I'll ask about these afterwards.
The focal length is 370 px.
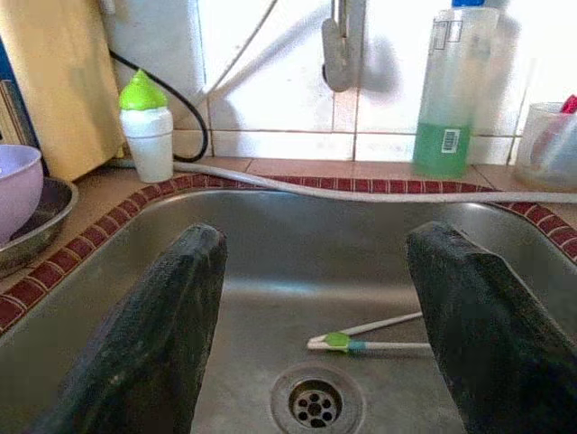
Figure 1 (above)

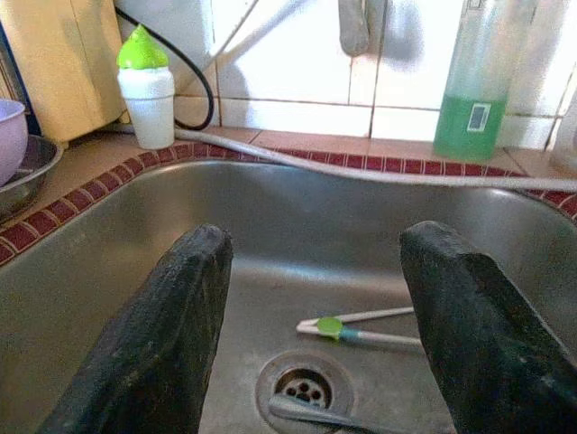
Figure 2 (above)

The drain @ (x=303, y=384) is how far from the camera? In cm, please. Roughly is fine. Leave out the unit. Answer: 34
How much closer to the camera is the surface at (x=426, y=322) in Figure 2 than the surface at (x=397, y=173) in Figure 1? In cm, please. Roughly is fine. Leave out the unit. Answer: 35
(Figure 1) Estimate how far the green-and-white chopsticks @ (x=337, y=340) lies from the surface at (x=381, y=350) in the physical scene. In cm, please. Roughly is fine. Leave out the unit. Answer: 5
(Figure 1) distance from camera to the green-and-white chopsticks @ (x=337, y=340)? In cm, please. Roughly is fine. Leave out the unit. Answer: 40
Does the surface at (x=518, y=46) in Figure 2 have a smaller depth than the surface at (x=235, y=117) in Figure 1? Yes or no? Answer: yes
